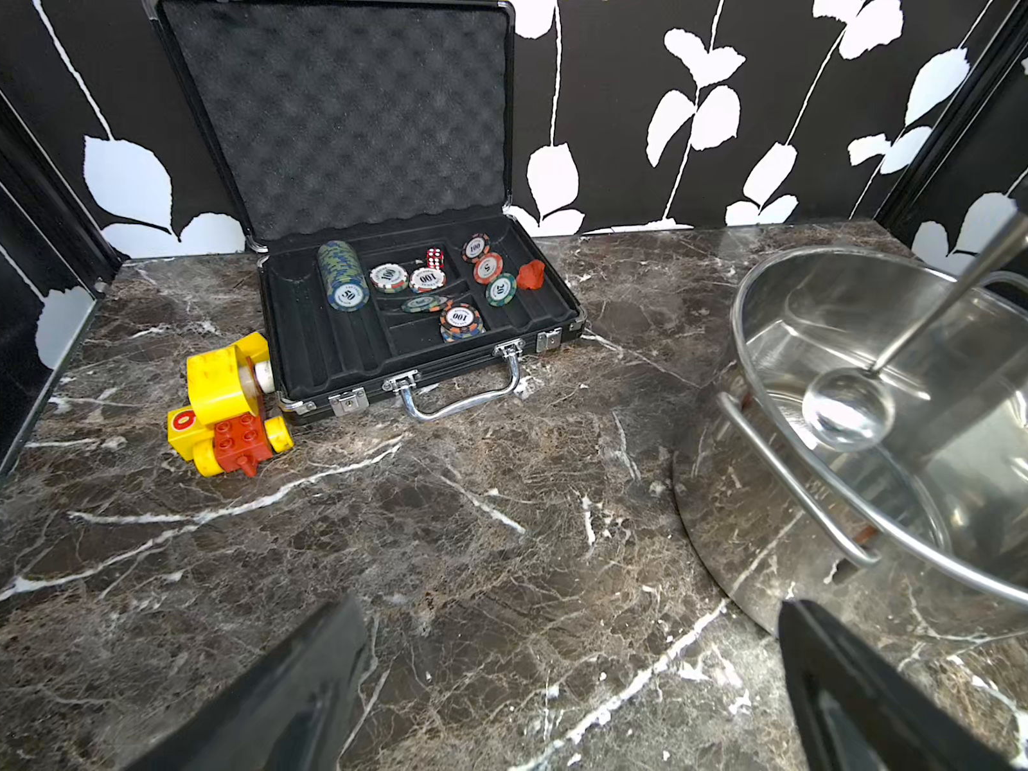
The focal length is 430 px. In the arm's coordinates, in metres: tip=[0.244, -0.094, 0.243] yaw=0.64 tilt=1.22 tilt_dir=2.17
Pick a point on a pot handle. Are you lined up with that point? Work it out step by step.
Pot handle: pixel (863, 558)
Going straight down, the gripper lands at: (520, 739)
Gap right in the picture ≈ 0.158 m
Gap up in the picture ≈ 0.055 m
Picture right, in the arm's axes = (cos(yaw), sin(yaw)) = (cos(0.64), sin(0.64)) = (0.802, 0.597)
Picture up, in the arm's axes = (-sin(yaw), cos(yaw)) = (-0.597, 0.802)
Move = gap right · picture right + gap up · picture up = 0.158 · (0.802, 0.597) + 0.055 · (-0.597, 0.802) = (0.094, 0.138) m
Target = tip + move = (0.244, -0.094) + (0.094, 0.138) = (0.338, 0.044) m
Distance to move = √(0.094² + 0.138²) = 0.167 m
Lined up (within 0.02 m)? 0.167 ≥ 0.02, so no
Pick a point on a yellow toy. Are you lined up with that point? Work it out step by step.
Yellow toy: pixel (221, 435)
Going straight down, the gripper lands at: (520, 739)
Gap right in the picture ≈ -0.243 m
Gap up in the picture ≈ 0.166 m
Picture right, in the arm's axes = (cos(yaw), sin(yaw)) = (cos(0.64), sin(0.64)) = (0.802, 0.597)
Picture up, in the arm's axes = (-sin(yaw), cos(yaw)) = (-0.597, 0.802)
Move = gap right · picture right + gap up · picture up = -0.243 · (0.802, 0.597) + 0.166 · (-0.597, 0.802) = (-0.294, -0.012) m
Target = tip + move = (0.244, -0.094) + (-0.294, -0.012) = (-0.050, -0.106) m
Distance to move = √((-0.294)² + (-0.012)²) = 0.294 m
Lined up (within 0.02 m)? 0.294 ≥ 0.02, so no
